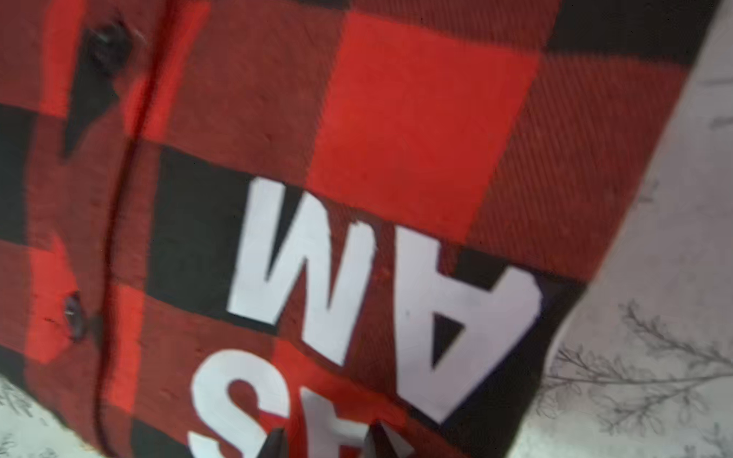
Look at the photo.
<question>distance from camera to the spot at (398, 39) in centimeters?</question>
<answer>7.9 cm</answer>
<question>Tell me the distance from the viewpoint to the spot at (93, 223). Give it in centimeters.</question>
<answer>9.3 cm</answer>
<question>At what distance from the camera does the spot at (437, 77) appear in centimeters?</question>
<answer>7.8 cm</answer>
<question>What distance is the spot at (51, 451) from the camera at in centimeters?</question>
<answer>17.1 cm</answer>
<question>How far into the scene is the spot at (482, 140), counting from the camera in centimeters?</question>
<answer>7.7 cm</answer>
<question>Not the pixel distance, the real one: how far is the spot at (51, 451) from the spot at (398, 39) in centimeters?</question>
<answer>24.5 cm</answer>
